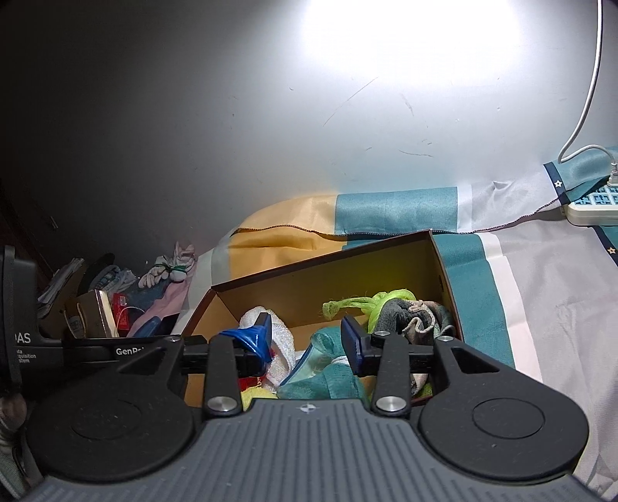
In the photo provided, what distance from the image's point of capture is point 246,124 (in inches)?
21.67

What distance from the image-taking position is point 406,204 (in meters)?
0.492

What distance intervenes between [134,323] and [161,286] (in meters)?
0.162

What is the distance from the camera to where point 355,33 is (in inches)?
15.26

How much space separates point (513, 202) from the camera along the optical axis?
0.406 m

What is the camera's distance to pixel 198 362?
0.083m

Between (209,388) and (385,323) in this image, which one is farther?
(385,323)

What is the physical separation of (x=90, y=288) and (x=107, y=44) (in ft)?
2.464

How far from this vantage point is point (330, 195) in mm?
579

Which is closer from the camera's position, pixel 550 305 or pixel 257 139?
pixel 550 305

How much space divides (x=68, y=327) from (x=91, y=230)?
544 mm

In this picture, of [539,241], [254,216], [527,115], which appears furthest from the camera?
[254,216]

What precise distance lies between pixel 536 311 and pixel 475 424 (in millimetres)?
318

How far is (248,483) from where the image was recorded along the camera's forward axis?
0.114 feet

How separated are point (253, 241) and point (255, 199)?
0.128 m

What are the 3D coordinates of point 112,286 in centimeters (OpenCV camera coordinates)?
(-63.6, 11.6, 76.6)

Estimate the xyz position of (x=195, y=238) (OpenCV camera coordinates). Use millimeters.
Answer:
(-333, -35, 792)

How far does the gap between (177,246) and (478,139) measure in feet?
2.730

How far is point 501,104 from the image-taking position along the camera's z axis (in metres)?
0.371

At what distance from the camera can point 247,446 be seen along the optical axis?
0.142 ft

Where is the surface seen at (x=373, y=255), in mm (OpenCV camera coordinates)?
(77, 6, 345)

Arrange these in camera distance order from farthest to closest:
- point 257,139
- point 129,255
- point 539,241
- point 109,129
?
point 129,255 → point 109,129 → point 257,139 → point 539,241

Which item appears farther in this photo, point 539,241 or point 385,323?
point 539,241
